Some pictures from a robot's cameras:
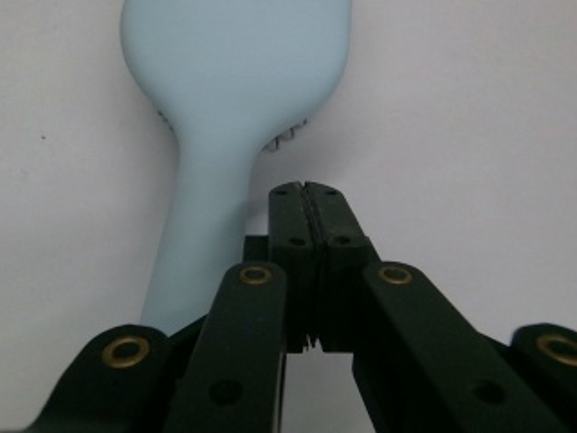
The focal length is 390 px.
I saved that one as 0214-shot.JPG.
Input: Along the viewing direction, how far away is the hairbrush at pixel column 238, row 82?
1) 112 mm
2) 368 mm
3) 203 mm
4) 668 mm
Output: 1
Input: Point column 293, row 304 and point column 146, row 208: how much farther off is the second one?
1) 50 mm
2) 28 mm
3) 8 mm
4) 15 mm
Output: 1
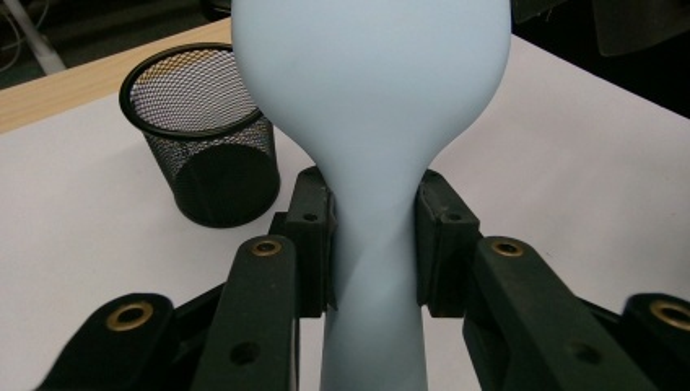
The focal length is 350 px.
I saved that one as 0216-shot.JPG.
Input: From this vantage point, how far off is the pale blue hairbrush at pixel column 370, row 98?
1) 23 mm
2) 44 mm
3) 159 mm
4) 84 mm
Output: 4
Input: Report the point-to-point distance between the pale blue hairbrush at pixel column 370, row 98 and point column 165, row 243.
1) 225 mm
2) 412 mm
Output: 1
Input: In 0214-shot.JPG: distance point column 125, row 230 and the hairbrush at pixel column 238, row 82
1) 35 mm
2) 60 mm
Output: 2
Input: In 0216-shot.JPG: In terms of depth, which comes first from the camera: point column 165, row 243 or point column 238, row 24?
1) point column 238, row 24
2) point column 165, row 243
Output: 1
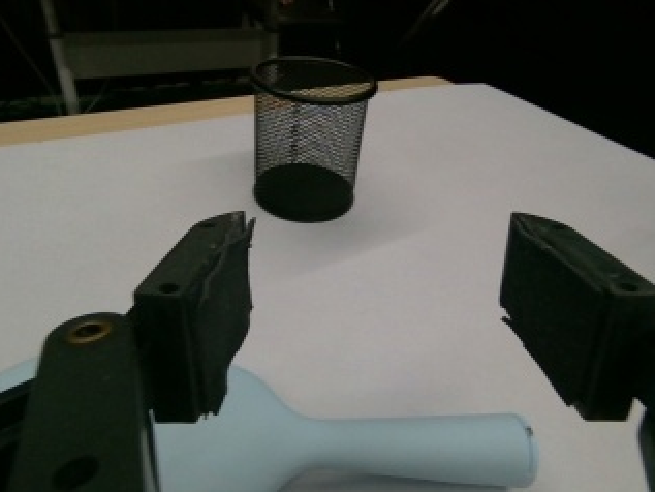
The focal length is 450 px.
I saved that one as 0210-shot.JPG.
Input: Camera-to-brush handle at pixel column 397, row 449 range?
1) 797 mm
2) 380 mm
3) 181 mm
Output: 3
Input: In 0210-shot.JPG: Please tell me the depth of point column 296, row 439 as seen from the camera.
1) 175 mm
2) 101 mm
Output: 1
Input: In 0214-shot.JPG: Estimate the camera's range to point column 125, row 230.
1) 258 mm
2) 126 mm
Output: 2
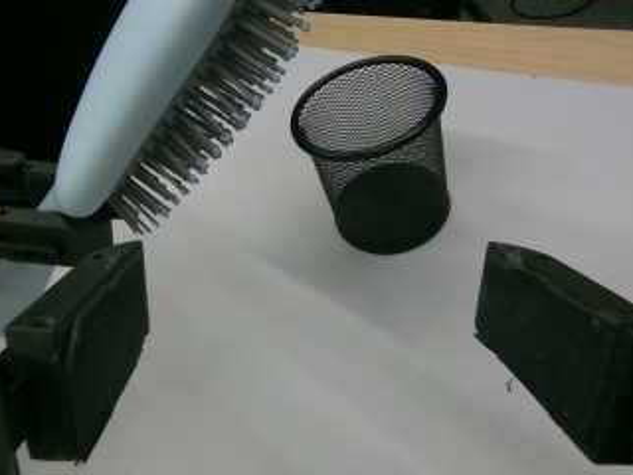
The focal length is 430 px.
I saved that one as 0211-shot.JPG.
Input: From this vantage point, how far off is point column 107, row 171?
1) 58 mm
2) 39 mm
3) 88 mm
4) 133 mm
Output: 4
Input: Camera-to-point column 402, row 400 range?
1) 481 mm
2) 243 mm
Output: 2
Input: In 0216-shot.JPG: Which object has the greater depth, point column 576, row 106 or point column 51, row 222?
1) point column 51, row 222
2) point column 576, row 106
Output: 2
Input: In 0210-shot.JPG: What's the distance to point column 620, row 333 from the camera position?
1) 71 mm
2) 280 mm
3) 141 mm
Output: 1
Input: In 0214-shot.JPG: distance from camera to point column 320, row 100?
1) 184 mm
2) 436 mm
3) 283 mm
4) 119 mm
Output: 4
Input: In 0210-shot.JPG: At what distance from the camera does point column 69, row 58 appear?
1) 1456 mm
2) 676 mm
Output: 1
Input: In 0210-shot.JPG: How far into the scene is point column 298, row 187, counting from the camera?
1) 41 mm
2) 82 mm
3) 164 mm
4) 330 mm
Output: 4
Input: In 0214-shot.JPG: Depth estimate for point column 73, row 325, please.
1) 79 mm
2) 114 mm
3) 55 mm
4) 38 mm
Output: 2
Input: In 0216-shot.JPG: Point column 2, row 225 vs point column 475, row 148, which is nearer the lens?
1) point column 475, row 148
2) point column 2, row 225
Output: 2
